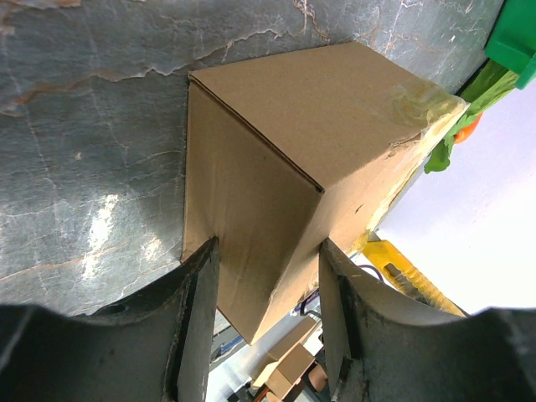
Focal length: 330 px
How much does the wrist need to advance for the fingertips to be even with the green crate near (511, 46) (cm)? Number only.
=> 25.9
Tell me the gap between the fingertips and the box near (306, 141). Give it in cm. Number only.
=> 6.8
Could you work out how far sideways the hand needs to shift to line up with the green crate near (511, 46) (cm)?
=> 25.2 to the right
